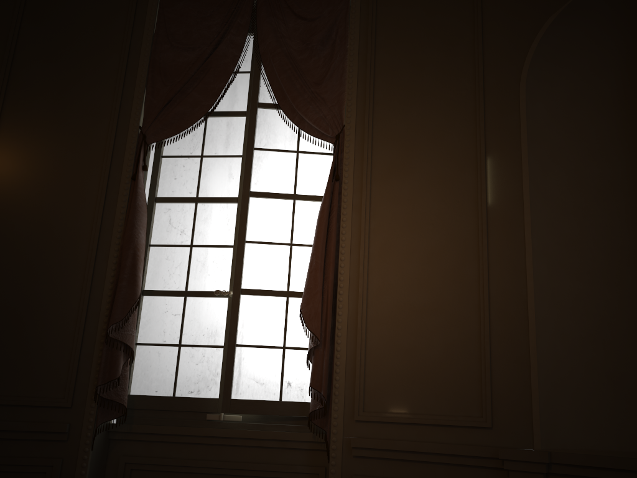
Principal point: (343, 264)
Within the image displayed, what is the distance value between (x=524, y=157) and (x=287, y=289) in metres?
1.53

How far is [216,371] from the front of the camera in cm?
329

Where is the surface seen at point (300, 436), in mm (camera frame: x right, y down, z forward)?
(-246, 967, 3101)

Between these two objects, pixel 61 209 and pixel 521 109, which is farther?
pixel 61 209

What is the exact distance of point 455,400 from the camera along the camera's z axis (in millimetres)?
2677

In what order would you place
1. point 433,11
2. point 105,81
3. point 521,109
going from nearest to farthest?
point 521,109, point 433,11, point 105,81

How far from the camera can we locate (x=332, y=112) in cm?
339

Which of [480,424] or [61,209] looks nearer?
[480,424]

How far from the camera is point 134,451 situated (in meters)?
3.22

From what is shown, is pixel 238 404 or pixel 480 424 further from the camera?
pixel 238 404

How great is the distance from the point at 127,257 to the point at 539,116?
7.84 ft

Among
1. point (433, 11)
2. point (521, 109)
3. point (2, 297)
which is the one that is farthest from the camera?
point (433, 11)

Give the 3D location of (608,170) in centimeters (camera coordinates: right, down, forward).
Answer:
(140, -50, 292)

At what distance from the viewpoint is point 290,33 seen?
362 cm

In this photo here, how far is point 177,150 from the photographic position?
370 centimetres

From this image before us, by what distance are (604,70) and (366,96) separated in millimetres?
1325

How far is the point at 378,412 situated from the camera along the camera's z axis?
9.26 ft

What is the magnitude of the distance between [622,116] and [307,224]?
1.86 metres

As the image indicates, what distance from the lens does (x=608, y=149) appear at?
116 inches

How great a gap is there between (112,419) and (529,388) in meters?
2.25

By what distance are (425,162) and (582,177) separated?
83 centimetres

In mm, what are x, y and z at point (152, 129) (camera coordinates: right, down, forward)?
(-1209, -852, 3475)

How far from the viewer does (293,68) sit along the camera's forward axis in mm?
3520
